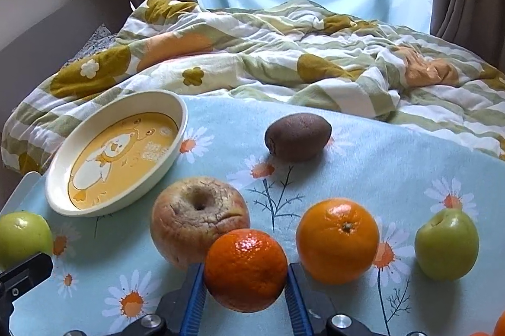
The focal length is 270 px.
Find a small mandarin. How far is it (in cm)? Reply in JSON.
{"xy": [246, 268], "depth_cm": 10.6}
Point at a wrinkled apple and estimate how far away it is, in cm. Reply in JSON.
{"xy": [199, 221], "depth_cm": 16.3}
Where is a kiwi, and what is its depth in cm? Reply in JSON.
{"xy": [297, 137], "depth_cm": 22.9}
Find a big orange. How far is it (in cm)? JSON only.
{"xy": [337, 240], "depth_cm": 15.4}
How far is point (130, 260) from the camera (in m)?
0.226
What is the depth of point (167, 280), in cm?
20.9
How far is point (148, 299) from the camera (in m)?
0.202
